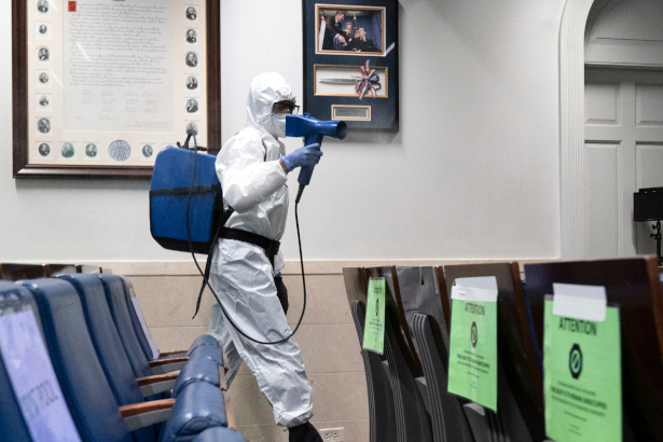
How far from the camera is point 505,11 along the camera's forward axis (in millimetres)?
4037

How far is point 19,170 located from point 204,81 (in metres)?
0.93

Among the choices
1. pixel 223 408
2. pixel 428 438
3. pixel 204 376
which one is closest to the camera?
pixel 223 408

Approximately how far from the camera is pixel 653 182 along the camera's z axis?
4.28 meters

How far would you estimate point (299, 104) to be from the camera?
3.86 metres

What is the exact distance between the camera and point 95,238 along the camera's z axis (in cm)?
376

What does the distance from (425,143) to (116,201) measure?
152 cm

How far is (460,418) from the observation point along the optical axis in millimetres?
1469

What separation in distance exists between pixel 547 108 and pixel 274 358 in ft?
6.68

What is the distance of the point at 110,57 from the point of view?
3.80 metres

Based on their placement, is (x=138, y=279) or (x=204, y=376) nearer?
(x=204, y=376)

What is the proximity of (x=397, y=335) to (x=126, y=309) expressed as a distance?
0.87 m

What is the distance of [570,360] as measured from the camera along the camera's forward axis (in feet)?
2.62

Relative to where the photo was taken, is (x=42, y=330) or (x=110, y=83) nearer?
(x=42, y=330)

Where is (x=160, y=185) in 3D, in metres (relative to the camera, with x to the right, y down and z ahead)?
(-0.66, -0.13, 3.12)

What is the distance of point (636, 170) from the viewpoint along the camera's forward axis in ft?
14.0

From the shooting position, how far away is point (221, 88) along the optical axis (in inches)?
151

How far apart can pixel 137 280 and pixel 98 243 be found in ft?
0.89

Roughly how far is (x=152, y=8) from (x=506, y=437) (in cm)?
323

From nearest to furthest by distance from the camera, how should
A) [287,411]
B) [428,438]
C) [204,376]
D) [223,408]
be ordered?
[223,408] → [204,376] → [428,438] → [287,411]

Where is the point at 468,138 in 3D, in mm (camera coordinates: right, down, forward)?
(706, -424, 3972)

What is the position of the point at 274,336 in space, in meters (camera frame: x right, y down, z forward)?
(-0.22, 0.45, 3.02)

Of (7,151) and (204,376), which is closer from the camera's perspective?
(204,376)
